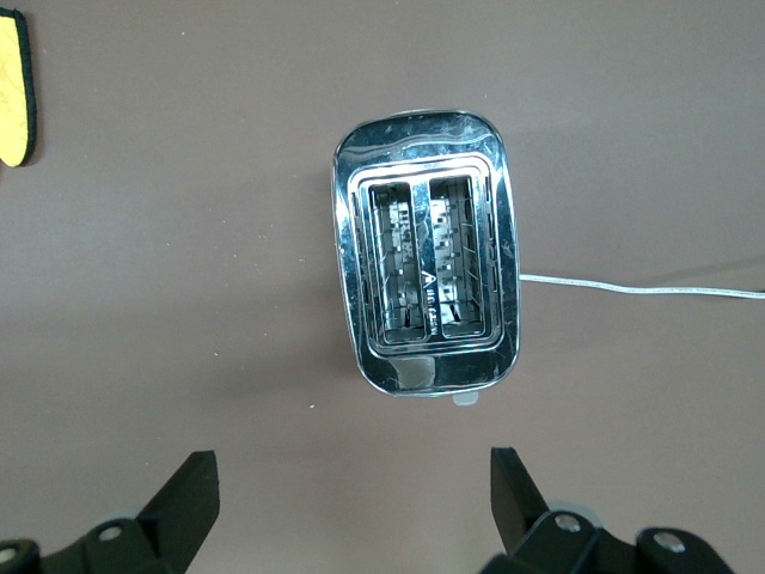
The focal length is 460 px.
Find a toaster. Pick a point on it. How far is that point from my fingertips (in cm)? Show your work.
Where the fingertips would meet: pixel (354, 457), depth: about 16.4 cm
Toaster: pixel (426, 264), depth: about 40.6 cm
Forward = object depth - fingertip depth = 40.6 - 16.4 = 24.2 cm
Right of the fingertips: about 4.6 cm
Down from the fingertips: about -8.1 cm
Straight-line distance = sqrt(forward^2 + right^2 + down^2) = sqrt(24.2^2 + 4.6^2 + (-8.1)^2) = 25.9 cm
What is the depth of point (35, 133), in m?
0.573
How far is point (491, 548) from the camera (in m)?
0.636
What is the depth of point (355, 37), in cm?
54.2
